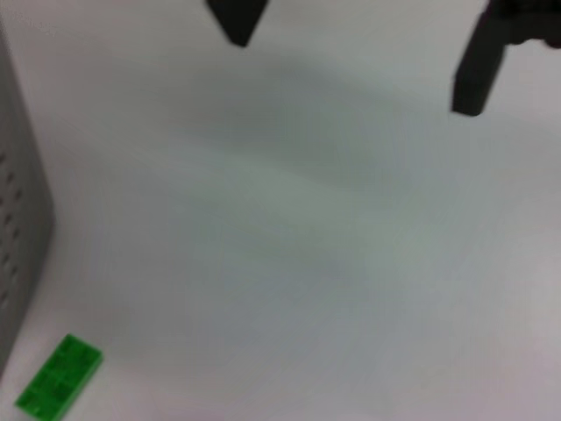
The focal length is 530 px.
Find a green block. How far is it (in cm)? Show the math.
Position in the image: (68, 368)
Opposite edges: (42, 366), (78, 394)
Span in the image = sqrt((78 - 42)**2 + (394 - 366)**2) = 46 px
Actual span ~ 1.7 cm
Depth = focal length * actual span / span in the image = 530 * 1.7 / 46 = 19.6 cm
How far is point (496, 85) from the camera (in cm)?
34.0
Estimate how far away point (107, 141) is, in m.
0.272
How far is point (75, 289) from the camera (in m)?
0.230
